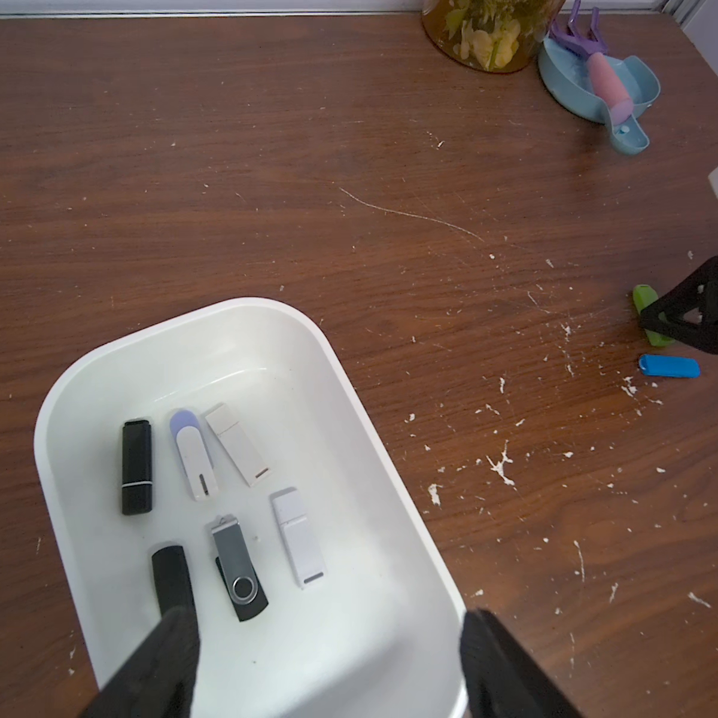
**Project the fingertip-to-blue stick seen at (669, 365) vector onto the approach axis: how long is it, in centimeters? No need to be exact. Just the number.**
26

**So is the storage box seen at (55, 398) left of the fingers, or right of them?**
left

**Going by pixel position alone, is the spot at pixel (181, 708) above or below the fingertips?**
below

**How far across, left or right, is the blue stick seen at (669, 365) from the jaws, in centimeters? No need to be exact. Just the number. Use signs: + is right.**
+30

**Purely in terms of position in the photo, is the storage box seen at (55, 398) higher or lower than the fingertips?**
higher

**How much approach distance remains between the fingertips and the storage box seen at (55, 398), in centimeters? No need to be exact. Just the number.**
12

